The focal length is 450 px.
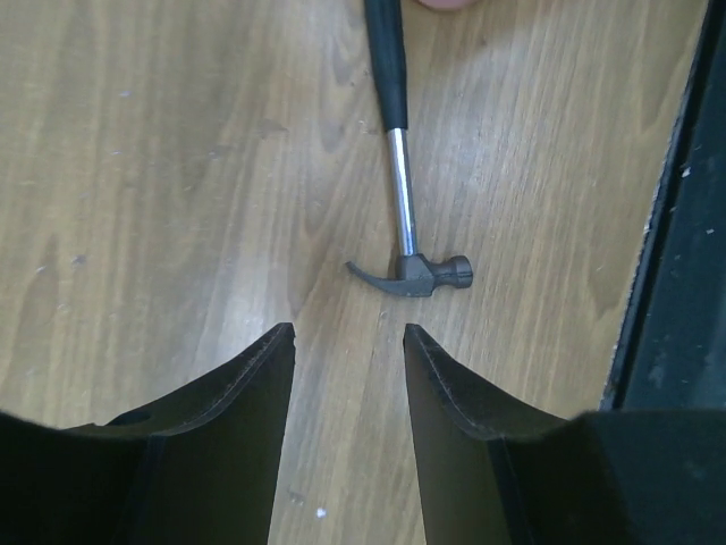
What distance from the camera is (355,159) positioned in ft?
0.774

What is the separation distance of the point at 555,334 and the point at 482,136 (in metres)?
0.118

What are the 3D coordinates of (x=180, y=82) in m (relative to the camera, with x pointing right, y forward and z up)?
(-0.095, 0.226, 0.100)

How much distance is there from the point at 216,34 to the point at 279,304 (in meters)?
0.143

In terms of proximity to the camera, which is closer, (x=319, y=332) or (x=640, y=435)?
(x=640, y=435)

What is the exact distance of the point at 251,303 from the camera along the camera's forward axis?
0.238 m

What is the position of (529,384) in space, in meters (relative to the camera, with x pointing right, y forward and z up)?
(0.093, 0.253, -0.061)

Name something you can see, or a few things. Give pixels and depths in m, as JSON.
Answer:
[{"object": "black rail", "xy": [681, 285], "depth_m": 0.253}, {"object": "hammer", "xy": [405, 227], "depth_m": 0.231}]

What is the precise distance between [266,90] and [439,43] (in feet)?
0.312

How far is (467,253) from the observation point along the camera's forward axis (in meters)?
0.244

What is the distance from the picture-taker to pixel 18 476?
3.7 cm

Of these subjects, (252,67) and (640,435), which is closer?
(640,435)

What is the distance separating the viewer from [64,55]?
22.1cm

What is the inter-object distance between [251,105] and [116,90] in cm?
6.8

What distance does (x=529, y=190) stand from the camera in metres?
0.244

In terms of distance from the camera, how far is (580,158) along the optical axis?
0.245 m

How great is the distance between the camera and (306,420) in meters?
0.245
